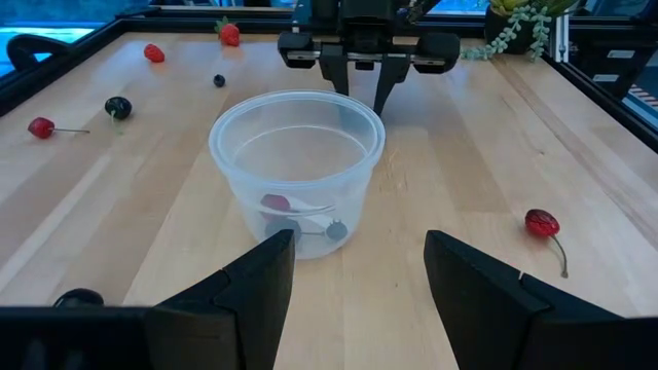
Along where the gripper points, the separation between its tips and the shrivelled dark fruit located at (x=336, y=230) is 99mm.
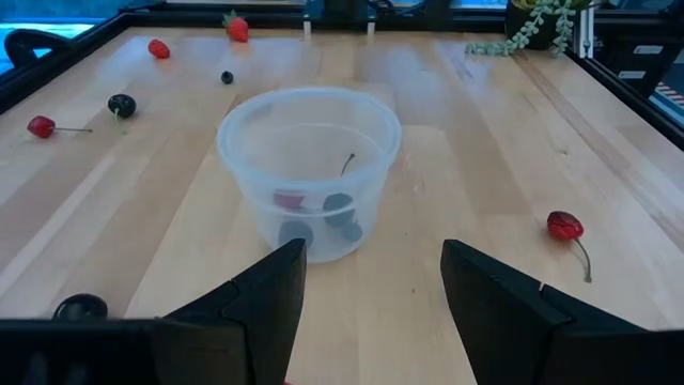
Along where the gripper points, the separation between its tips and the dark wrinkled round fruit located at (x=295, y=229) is 82mm.
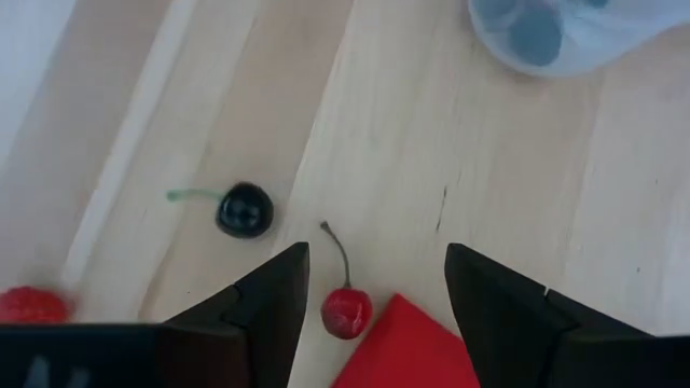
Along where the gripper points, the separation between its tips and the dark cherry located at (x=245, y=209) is 40mm.
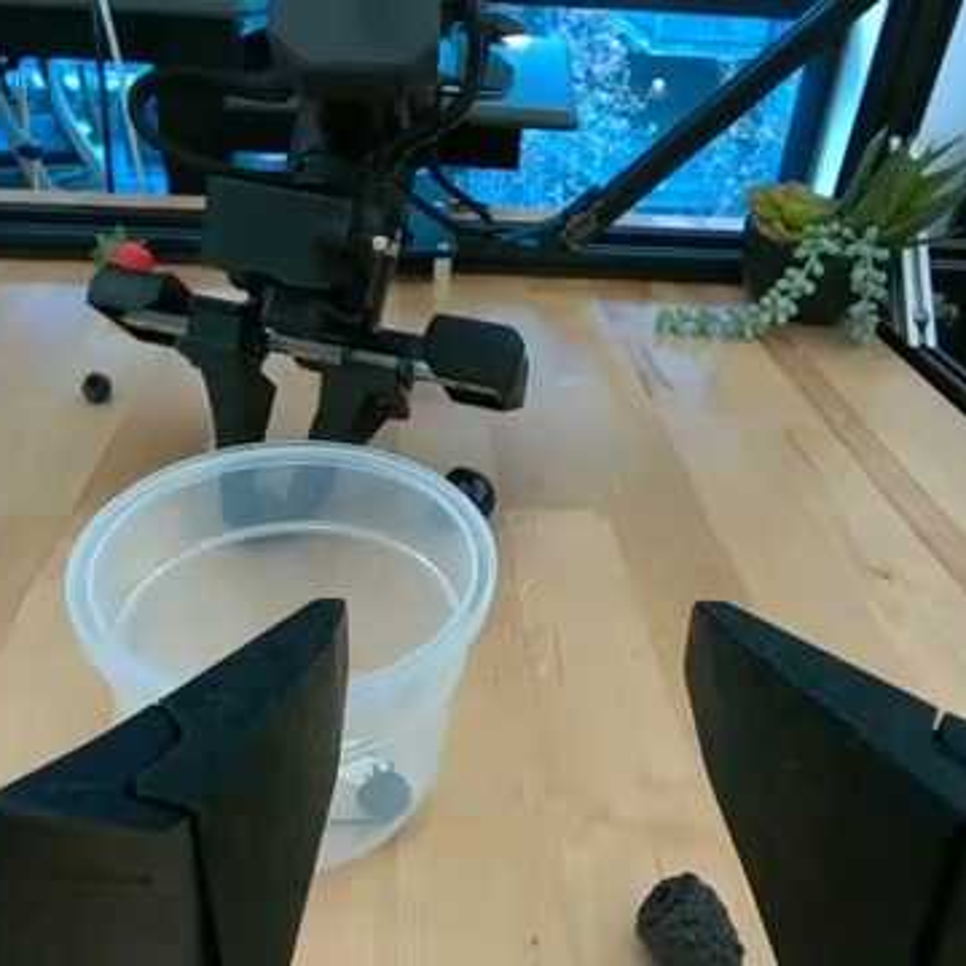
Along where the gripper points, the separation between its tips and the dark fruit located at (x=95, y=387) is 348mm.
